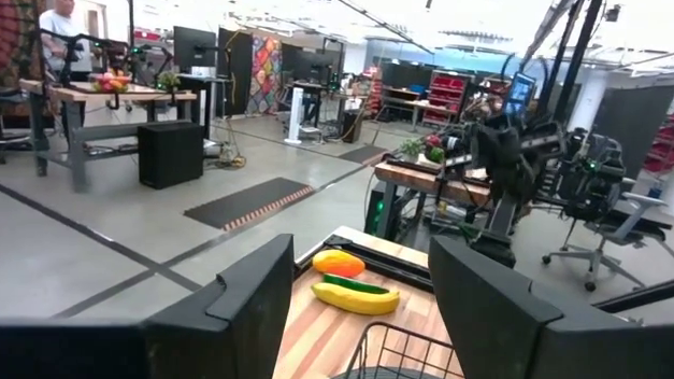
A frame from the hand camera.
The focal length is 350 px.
Comparing how far point (416,46) and point (181,16) are from the camera, the farther is point (416,46).
Comparing how far point (592,78) and point (45,171) are from the camera, the farther is point (592,78).
Comparing how far point (174,230) and point (346,346) are from the camera, the farther is point (174,230).
Point (471,25) lies at roughly 497cm from the camera.
